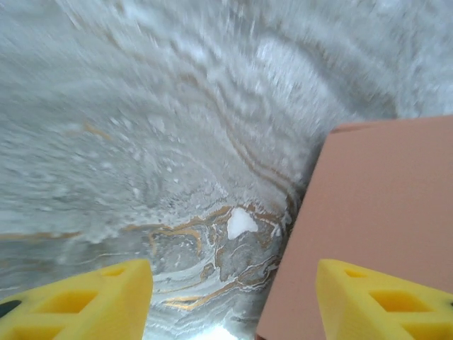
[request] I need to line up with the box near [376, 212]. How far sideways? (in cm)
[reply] right: 7.2 cm
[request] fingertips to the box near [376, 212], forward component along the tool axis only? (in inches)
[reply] around 1.9 in
